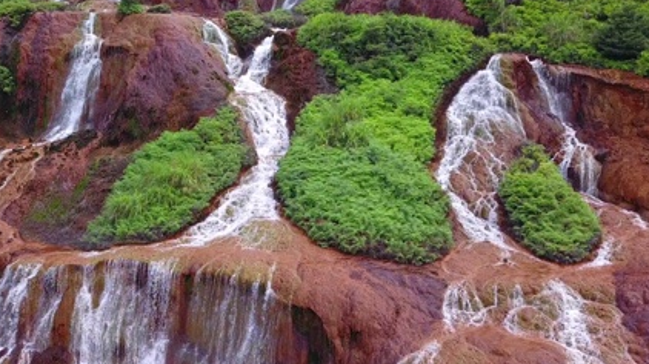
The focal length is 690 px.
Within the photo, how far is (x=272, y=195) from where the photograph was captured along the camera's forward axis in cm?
1716

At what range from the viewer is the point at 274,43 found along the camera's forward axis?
22.5m

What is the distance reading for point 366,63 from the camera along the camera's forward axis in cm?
2103

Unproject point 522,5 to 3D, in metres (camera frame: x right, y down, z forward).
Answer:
(6.51, -5.86, 23.05)

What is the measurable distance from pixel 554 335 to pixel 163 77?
12910mm

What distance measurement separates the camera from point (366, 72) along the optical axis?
21.0 meters

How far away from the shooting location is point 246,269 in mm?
13919

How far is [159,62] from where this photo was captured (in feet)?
67.4

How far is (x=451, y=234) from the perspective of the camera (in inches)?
618

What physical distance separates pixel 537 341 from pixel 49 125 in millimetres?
16128

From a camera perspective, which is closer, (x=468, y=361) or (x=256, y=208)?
(x=468, y=361)

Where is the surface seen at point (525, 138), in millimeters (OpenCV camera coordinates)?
(5353, -1169, 18852)

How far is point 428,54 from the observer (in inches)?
833

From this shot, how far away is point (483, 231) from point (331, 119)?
5.01 metres

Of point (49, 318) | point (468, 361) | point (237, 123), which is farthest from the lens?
point (237, 123)

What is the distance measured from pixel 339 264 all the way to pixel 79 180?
8.35 meters

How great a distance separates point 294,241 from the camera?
50.1ft

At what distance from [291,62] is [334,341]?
11.2 metres

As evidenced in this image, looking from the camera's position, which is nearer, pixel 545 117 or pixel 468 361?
pixel 468 361

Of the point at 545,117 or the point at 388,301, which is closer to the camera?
the point at 388,301

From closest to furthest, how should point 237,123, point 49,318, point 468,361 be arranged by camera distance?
point 468,361 < point 49,318 < point 237,123

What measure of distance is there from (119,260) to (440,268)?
22.5ft

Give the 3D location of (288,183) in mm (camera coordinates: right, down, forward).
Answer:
(-906, 34, 17050)
